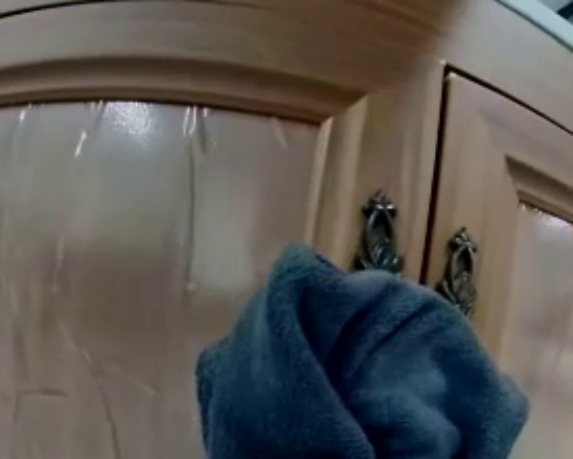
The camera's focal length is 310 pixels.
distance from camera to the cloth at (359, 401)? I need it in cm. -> Somewhere near 7.5 cm.
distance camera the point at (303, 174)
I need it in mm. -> Roughly 138 mm.
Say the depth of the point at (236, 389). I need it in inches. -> 3.2 in.
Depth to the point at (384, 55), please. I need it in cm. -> That's 14.6 cm.
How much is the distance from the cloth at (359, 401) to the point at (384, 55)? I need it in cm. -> Estimated: 15.0 cm.
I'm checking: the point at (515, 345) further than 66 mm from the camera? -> yes
